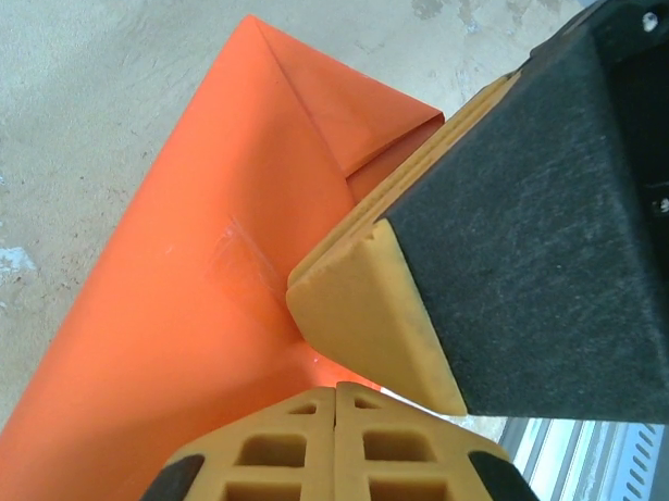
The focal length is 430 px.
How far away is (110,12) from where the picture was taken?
10.05 inches

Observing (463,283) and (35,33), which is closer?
(463,283)

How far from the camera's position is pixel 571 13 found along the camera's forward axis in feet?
1.548

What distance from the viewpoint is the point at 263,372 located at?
0.092m

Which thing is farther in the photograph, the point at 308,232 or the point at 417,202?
the point at 308,232

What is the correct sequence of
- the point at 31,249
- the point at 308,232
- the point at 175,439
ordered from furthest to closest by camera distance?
the point at 31,249, the point at 308,232, the point at 175,439

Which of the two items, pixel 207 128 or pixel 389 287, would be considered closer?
pixel 389 287

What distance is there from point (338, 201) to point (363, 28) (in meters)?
0.285

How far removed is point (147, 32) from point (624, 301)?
0.296m

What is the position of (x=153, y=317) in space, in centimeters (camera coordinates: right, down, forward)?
(-3.7, 1.4, 8.6)

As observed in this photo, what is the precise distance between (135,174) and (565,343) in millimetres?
237

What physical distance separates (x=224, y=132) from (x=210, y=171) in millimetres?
11

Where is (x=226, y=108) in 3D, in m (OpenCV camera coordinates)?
(-0.027, -0.035, 0.104)

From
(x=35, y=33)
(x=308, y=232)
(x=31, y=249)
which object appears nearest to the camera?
(x=308, y=232)

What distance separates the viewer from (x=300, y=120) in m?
0.110

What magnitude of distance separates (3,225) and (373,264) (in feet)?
0.727

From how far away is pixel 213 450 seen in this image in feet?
0.214

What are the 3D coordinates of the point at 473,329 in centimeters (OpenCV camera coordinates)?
(2.1, 1.2, 6.4)

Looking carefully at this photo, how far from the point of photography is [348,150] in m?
0.112

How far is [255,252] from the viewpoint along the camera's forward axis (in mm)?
97

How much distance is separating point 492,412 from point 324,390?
0.033 metres

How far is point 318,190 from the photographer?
0.107m

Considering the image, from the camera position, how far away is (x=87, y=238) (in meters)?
0.220
